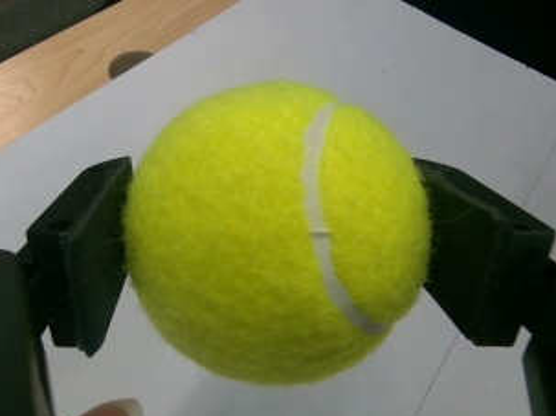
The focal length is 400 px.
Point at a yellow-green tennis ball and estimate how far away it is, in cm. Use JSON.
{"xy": [278, 231], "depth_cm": 7.4}
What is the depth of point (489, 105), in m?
0.35
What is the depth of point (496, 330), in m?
0.08
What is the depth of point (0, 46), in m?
1.32
